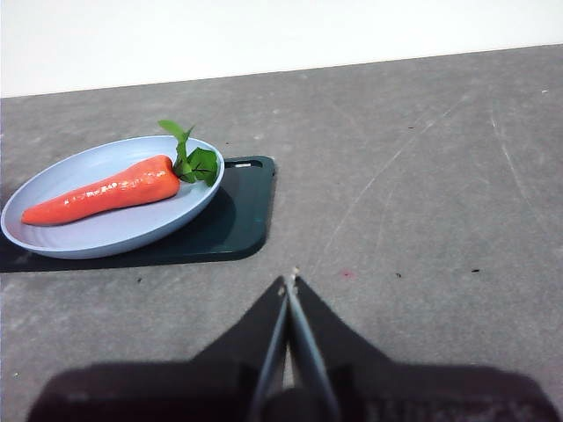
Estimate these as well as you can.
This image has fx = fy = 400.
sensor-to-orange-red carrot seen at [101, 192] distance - 36 centimeters.
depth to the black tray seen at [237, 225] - 34 centimeters.
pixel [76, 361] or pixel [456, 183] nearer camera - Pixel [76, 361].
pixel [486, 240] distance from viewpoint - 30 centimeters.
